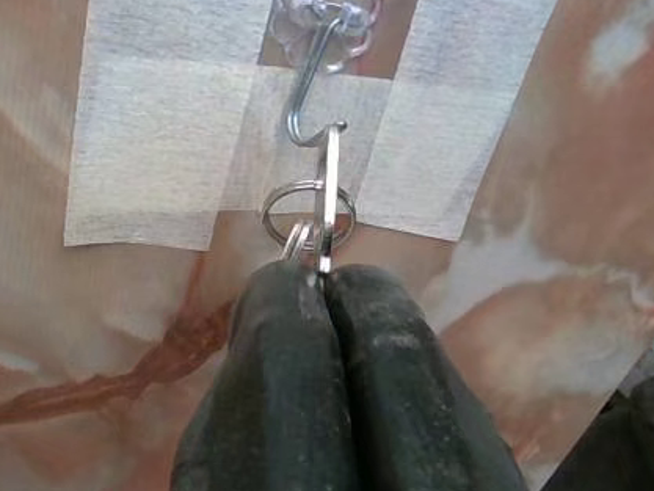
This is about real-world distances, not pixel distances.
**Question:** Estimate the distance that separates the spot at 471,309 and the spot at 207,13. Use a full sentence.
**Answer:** The estimated distance from the spot at 207,13 to the spot at 471,309 is 13.8cm.

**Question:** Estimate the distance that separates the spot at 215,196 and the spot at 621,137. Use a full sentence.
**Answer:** The estimated distance from the spot at 621,137 to the spot at 215,196 is 13.0cm.

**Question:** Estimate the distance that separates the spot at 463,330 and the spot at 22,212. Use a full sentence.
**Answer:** The estimated distance from the spot at 22,212 to the spot at 463,330 is 15.2cm.

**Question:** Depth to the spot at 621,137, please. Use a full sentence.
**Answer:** The spot at 621,137 appears at a camera distance of 20.5cm.

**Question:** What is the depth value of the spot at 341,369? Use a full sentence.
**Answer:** Along the camera's viewing axis, the spot at 341,369 is 7.0cm out.

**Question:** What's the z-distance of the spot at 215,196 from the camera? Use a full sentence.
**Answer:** The z-distance from the camera to the spot at 215,196 is 15.4cm.

